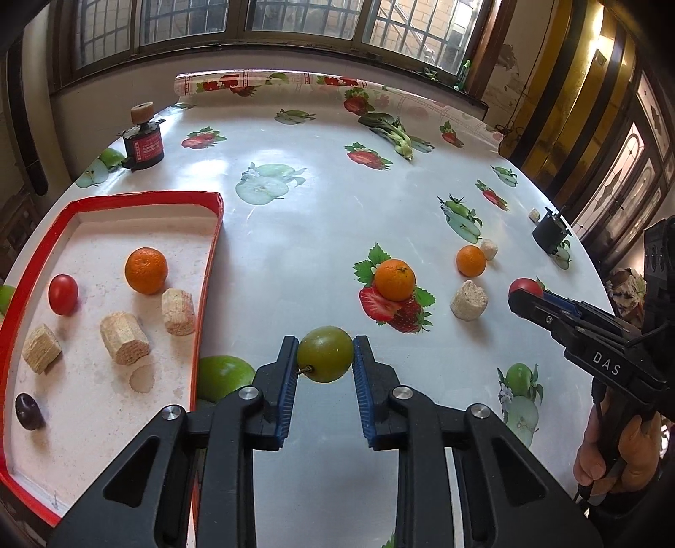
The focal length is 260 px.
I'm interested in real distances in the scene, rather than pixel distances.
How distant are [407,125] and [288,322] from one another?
1.902 feet

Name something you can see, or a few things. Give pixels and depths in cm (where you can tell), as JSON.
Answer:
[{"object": "green fruit", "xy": [325, 353], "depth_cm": 10.7}, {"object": "red-rimmed tray", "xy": [205, 268]}, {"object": "dark plum", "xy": [29, 411]}, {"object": "small red tomato", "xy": [63, 294]}, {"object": "red-labelled black jar", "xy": [143, 145], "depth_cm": 25.6}]

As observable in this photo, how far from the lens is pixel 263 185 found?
0.29 metres

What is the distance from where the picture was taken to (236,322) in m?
0.18

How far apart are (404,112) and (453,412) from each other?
671 mm

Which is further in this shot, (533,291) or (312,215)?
(312,215)

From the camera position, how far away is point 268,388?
8.0 centimetres

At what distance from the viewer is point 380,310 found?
21.3cm

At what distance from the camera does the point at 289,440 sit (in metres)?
0.14

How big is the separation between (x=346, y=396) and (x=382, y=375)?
0.09 meters

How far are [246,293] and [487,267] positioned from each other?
27.8 cm

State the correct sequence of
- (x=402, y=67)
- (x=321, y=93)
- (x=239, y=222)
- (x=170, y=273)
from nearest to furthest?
(x=170, y=273), (x=239, y=222), (x=321, y=93), (x=402, y=67)

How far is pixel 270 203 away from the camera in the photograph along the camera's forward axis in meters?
0.27

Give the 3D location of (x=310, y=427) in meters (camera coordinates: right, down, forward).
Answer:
(-0.009, 0.097, 0.148)

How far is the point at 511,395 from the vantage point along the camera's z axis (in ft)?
0.59

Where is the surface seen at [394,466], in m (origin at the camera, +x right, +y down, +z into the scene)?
(0.048, 0.129, 0.137)

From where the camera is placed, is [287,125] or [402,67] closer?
[287,125]

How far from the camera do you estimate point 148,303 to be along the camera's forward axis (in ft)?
0.56
